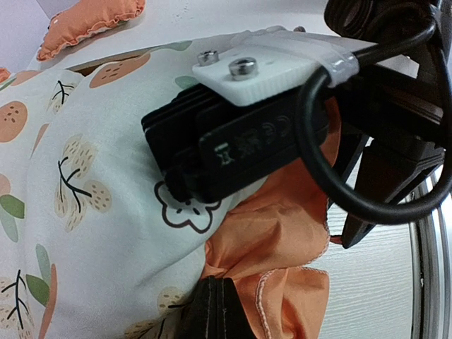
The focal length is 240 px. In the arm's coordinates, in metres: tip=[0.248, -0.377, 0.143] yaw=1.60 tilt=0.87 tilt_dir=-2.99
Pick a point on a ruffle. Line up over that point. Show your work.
Ruffle: pixel (282, 233)
Spot straight below the gripper: (240, 277)
Gap right in the picture ~ 0.028 m
Gap up in the picture ~ 0.023 m
Picture right, in the arm's axes = (cos(yaw), sin(yaw)) = (cos(1.60), sin(1.60)) = (-0.029, 1.000)
Picture up, in the arm's axes = (-sin(yaw), cos(yaw)) = (-1.000, -0.029)
Move = gap right * picture right + gap up * picture up = 0.028 * (-0.029, 1.000) + 0.023 * (-1.000, -0.029) = (-0.024, 0.027) m
Goal = tip + move = (0.248, -0.377) + (-0.024, 0.027) = (0.224, -0.350) m
Length of the move = sqrt((-0.024)**2 + 0.027**2) = 0.036 m
Lined up to begin with (within 0.02 m)? 0.036 >= 0.02, so no
